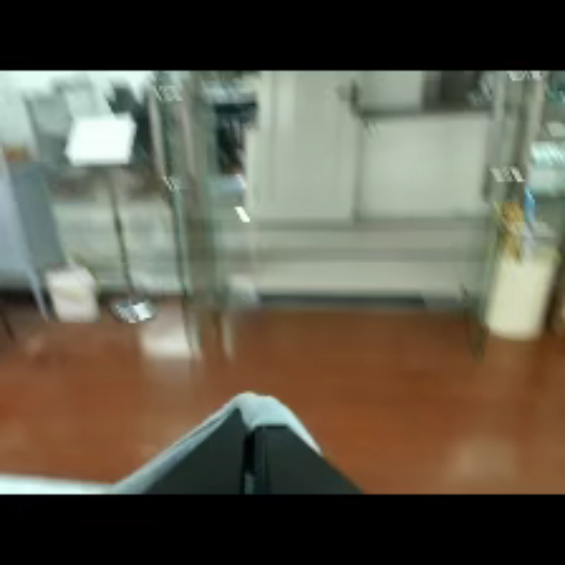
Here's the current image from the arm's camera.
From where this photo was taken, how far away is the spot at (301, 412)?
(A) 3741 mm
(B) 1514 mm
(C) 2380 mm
C
